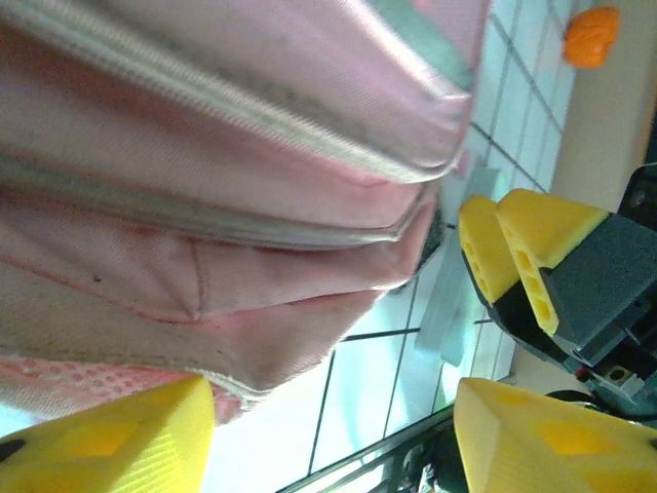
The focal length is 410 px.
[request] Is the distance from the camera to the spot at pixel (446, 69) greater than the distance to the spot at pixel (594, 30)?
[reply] No
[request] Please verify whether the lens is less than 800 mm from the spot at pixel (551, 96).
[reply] Yes
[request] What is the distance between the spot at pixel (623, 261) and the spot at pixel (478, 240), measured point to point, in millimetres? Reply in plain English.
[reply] Best guess: 81 mm.
